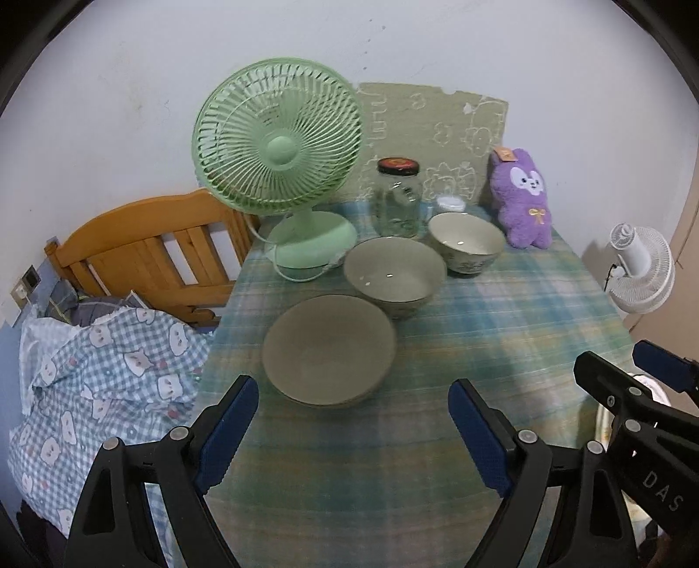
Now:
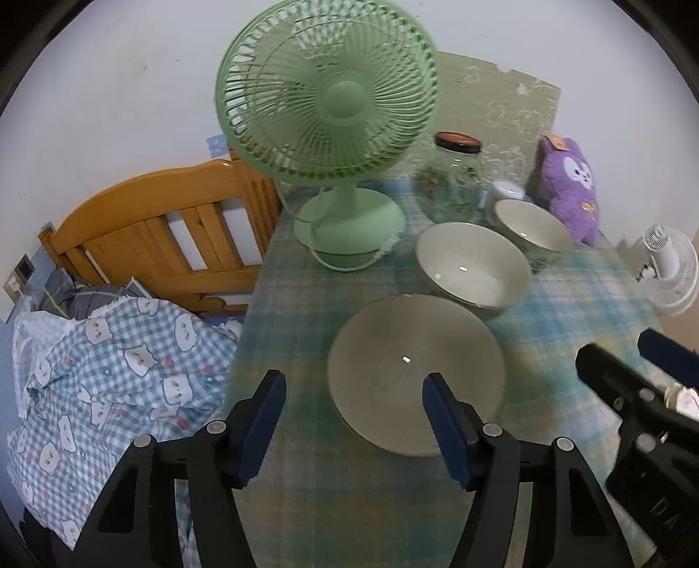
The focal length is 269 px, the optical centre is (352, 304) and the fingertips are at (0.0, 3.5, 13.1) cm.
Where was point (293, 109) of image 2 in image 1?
[246, 158]
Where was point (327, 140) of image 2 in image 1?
[272, 180]
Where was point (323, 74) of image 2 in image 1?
[267, 130]
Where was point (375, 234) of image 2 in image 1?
[327, 250]
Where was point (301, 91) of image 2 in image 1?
[252, 144]
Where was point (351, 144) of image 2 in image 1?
[290, 183]
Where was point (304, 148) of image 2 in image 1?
[256, 187]
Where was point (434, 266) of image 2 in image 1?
[364, 275]
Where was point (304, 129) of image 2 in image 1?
[255, 173]
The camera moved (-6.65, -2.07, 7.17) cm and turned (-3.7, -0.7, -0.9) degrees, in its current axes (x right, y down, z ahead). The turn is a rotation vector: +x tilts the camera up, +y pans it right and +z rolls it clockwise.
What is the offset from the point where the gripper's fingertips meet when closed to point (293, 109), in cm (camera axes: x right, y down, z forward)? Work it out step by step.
In image 1: (246, 158)
Lens distortion: too large to triangulate
Estimated depth: about 17.5 cm
Right of the camera: about -4.9 cm
Down from the camera: about -16.1 cm
From the fingertips = (right, down, depth) - fingertips = (-4.9, -16.1, 17.5) - (0.0, 3.5, 13.1) = (-4.9, -19.6, 4.4) cm
Is that point where the fingertips would close? no
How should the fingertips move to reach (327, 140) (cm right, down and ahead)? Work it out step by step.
In image 1: (272, 180)
Lens distortion: too large to triangulate
Estimated depth: about 20.2 cm
Right of the camera: about -2.2 cm
Down from the camera: about -14.4 cm
From the fingertips = (right, down, depth) - fingertips = (-2.2, -14.4, 20.2) - (0.0, 3.5, 13.1) = (-2.2, -17.9, 7.1) cm
Is that point where the fingertips would close? no
